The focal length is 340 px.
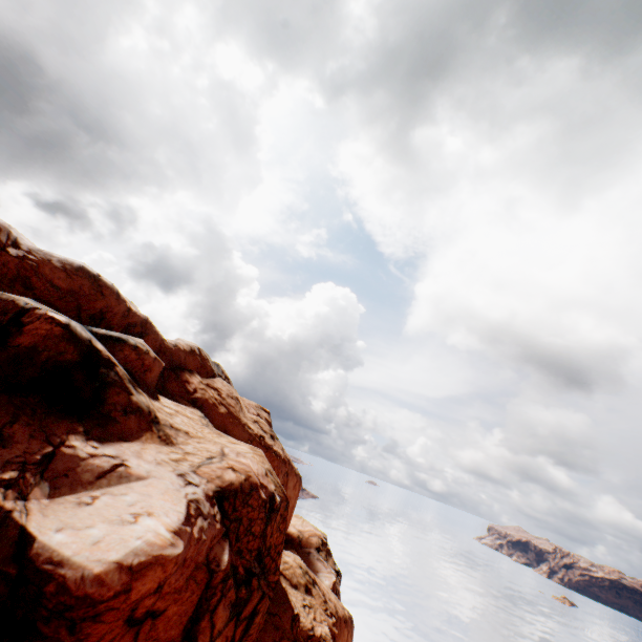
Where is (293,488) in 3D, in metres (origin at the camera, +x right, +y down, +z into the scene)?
(-3.42, 20.49, 41.35)

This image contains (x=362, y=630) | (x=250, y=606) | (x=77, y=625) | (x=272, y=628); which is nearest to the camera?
(x=77, y=625)

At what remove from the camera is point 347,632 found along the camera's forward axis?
93.3 ft

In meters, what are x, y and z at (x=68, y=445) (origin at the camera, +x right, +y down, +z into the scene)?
(-10.82, 5.34, 14.53)

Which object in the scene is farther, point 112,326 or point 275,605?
point 112,326

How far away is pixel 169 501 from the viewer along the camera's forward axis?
14401 millimetres

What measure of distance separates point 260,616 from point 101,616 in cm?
1000

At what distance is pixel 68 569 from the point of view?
34.2 feet

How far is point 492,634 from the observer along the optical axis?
7524cm

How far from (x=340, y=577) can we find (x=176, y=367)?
3262 cm

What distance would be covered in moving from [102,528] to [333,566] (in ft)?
124

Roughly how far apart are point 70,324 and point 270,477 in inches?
577

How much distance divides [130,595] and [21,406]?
925 cm

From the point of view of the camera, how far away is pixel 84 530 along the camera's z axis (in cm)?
1172

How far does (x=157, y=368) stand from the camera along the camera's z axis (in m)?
25.1

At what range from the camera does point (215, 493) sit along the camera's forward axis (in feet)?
56.1

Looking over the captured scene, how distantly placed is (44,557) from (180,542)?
4.05m

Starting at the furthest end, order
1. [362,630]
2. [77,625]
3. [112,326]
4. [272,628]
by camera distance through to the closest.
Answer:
[362,630] > [112,326] > [272,628] > [77,625]

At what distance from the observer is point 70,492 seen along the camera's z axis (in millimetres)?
13344

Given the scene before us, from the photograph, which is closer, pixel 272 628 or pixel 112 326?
pixel 272 628

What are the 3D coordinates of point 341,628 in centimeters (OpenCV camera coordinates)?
(161, 2447, 2701)

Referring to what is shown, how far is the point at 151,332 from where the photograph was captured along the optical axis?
27.7 metres

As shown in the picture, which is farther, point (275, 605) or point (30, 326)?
point (275, 605)
